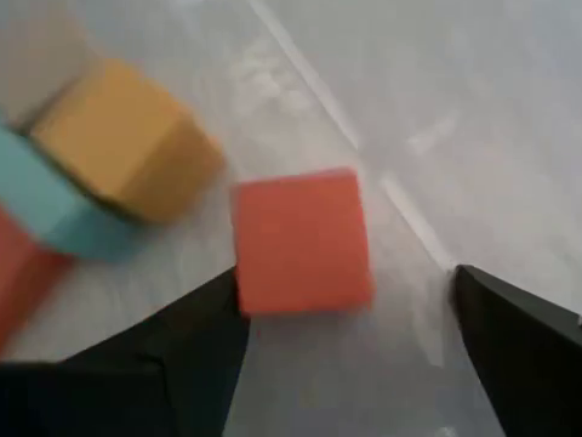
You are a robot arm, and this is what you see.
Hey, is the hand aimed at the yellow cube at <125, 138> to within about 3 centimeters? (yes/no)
No
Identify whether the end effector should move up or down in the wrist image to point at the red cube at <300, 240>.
Up
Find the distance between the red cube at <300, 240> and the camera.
8.7 centimeters
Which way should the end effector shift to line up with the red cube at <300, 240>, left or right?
Left
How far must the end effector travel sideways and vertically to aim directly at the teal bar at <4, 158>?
Left 9.2 centimeters and up 3.5 centimeters
